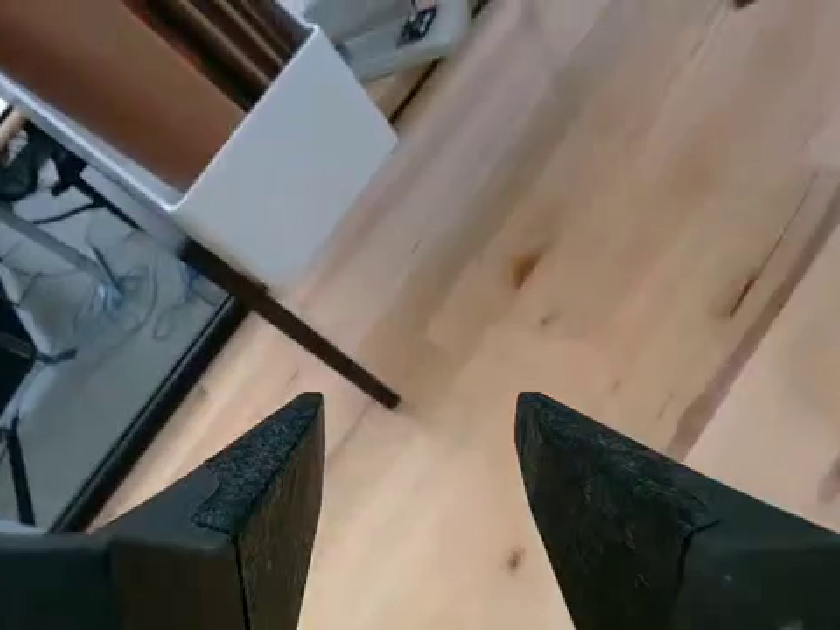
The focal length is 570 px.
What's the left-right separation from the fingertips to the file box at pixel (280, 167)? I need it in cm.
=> Left by 4.7 centimeters
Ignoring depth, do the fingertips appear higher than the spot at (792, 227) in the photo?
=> No
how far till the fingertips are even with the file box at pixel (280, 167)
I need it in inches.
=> 5.2 inches
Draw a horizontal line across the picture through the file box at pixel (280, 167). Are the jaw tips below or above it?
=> Below
